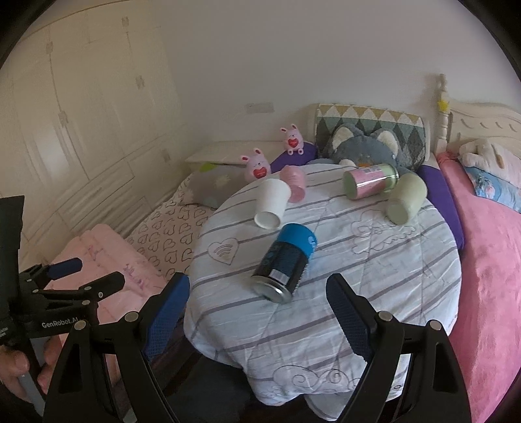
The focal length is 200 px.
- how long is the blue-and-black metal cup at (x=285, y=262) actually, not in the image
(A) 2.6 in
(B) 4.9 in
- B
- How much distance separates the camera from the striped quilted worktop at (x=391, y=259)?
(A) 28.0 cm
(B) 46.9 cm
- A
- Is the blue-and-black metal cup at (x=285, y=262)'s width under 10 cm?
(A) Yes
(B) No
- A
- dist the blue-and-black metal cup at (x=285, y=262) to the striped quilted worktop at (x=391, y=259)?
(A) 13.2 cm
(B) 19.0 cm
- B
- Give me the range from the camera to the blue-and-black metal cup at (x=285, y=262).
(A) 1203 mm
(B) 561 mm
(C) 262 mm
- C
